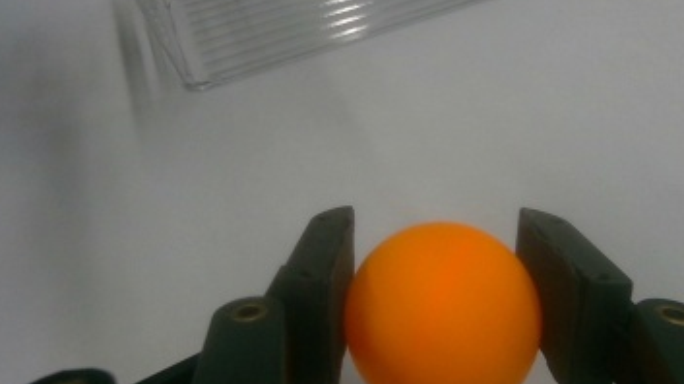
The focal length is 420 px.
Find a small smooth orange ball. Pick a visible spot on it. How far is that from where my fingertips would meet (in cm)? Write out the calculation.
Where the fingertips would meet: pixel (429, 235), depth ≈ 11.2 cm
Small smooth orange ball: pixel (444, 320), depth ≈ 6.2 cm
Ahead = object depth - fingertip depth = 6.2 - 11.2 = -5.0 cm
Right of the fingertips ≈ -0.2 cm
Down from the fingertips ≈ 1.0 cm
Straight-line distance = √(ahead² + right² + down²) = √((-5.0)² + (-0.2)² + 1.0²) = 5.1 cm
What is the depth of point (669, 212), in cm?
15.6
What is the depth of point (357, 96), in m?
0.20
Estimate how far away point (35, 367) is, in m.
0.13
